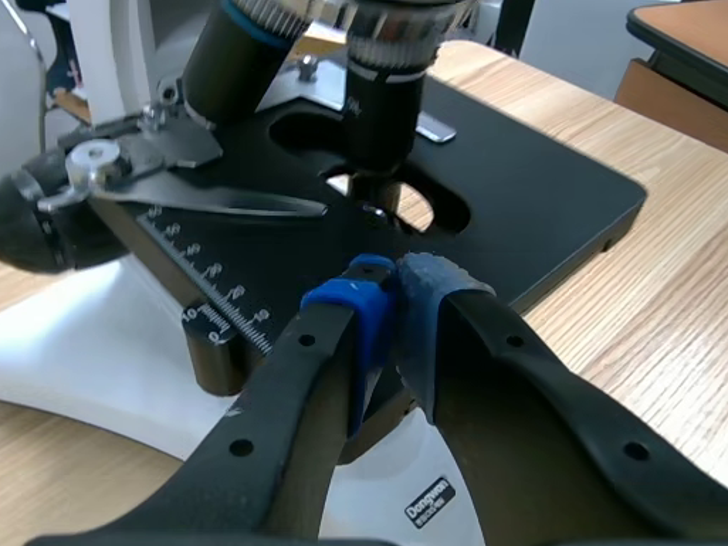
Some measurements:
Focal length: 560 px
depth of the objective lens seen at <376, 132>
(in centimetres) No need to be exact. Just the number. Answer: 17
